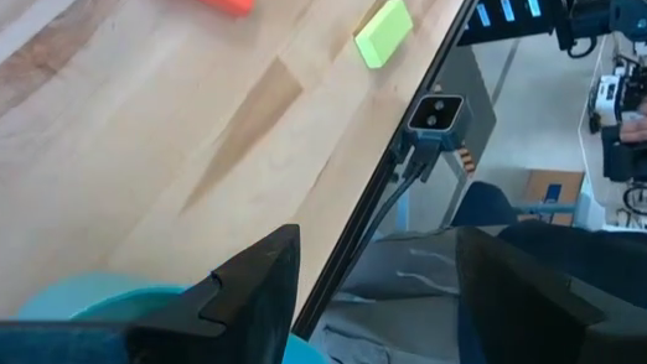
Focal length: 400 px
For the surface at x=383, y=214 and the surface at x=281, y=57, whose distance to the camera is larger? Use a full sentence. Of the surface at x=383, y=214 and the surface at x=281, y=57, the more remote from the camera is the surface at x=383, y=214.
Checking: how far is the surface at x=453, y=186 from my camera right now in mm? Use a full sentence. The camera sees the surface at x=453, y=186 at a depth of 2131 mm.
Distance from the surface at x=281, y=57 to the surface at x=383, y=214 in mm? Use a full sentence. The 3D distance between the surface at x=383, y=214 and the surface at x=281, y=57 comes to 159 mm.
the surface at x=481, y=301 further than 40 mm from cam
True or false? True.
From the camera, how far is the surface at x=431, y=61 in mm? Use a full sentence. The camera is separated from the surface at x=431, y=61 by 404 mm.
